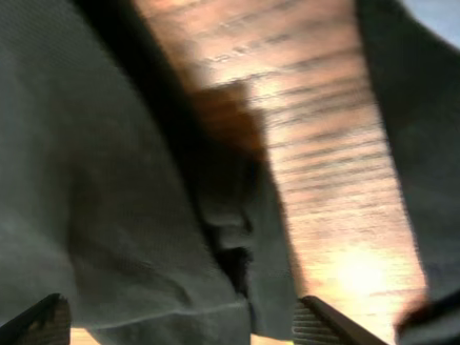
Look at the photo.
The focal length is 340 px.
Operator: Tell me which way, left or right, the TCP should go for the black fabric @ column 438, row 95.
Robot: right
